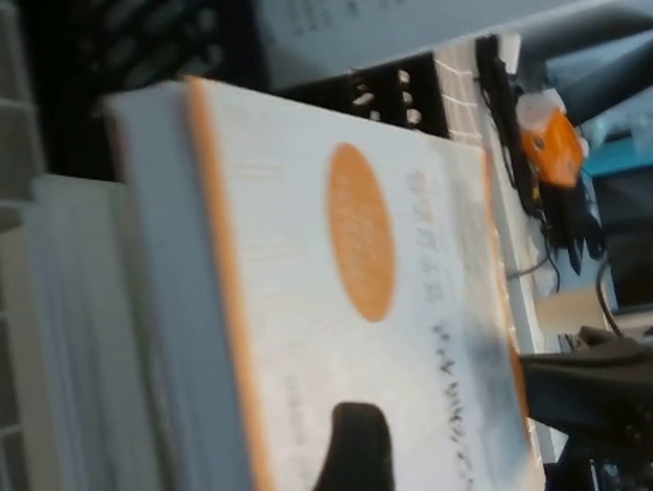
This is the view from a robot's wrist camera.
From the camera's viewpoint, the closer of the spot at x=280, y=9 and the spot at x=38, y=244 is the spot at x=38, y=244.
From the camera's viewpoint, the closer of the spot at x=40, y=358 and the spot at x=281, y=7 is the spot at x=40, y=358.
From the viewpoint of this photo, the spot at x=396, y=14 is thirty-two centimetres away.
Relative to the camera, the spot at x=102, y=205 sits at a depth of twenty-five centimetres.
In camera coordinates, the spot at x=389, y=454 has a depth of ten centimetres.
